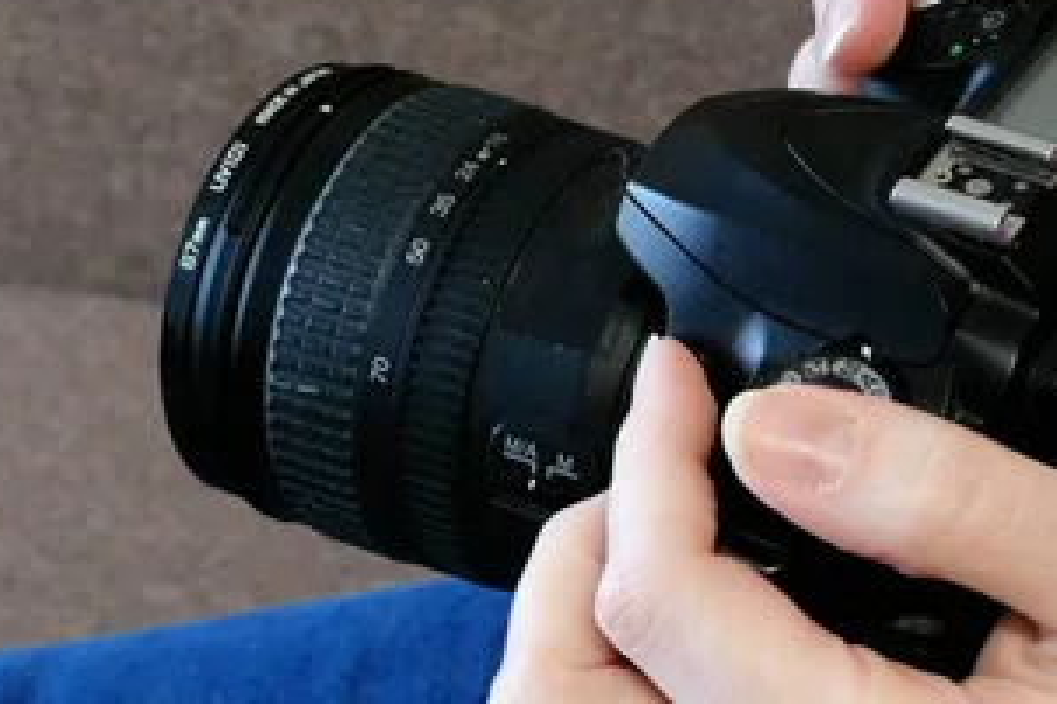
Give me the range from the camera to the camera lens at (404, 316).
(a) 554 mm (b) 1217 mm
Answer: a
How far are the camera lens at (404, 316) and the zoom ring at (348, 302) from each other?
(a) 24 mm (b) 11 mm
Answer: b
Between the black dslr camera at (771, 260) and point (1020, 274), what's the distance?
(a) 39 mm (b) 135 mm (c) 73 mm (d) 21 mm
Answer: a
